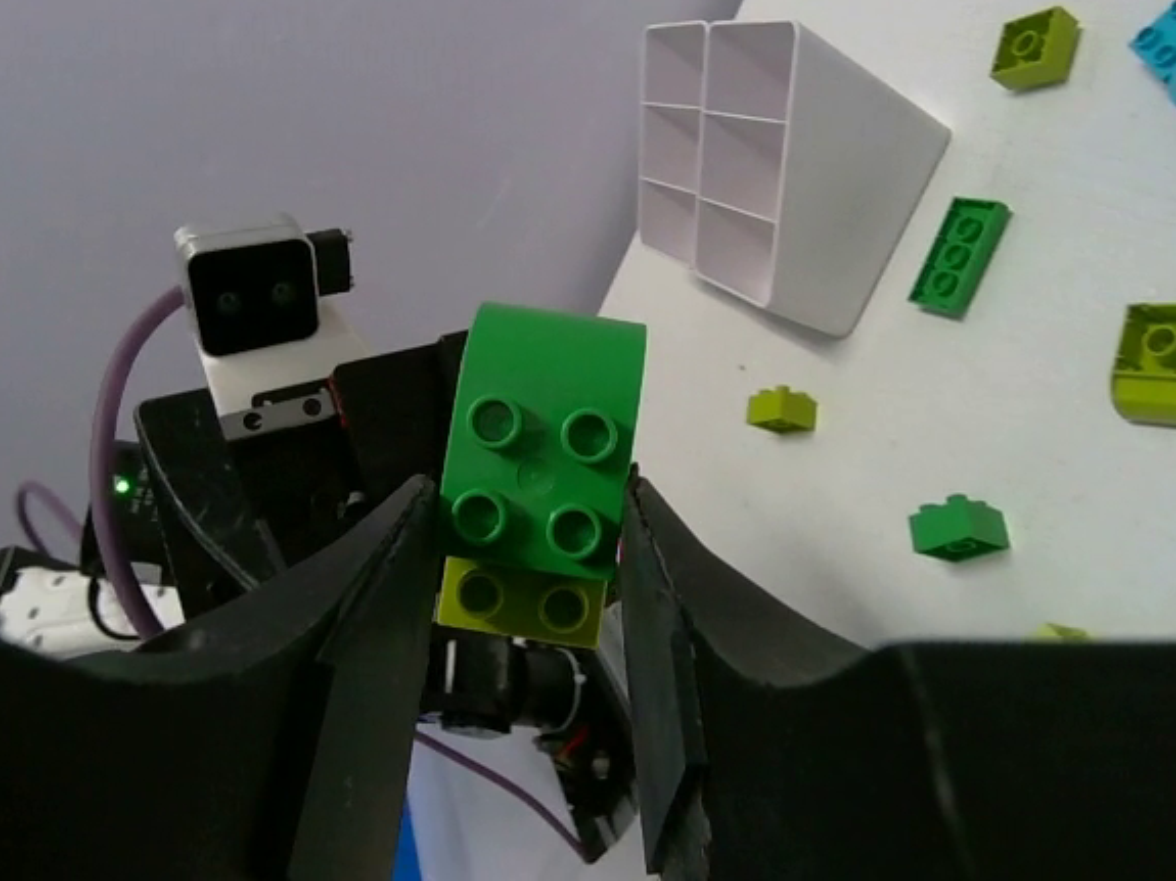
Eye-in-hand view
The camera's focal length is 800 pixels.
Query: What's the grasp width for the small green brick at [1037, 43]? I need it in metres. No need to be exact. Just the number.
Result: 0.04
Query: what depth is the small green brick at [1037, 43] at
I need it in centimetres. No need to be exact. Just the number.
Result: 42
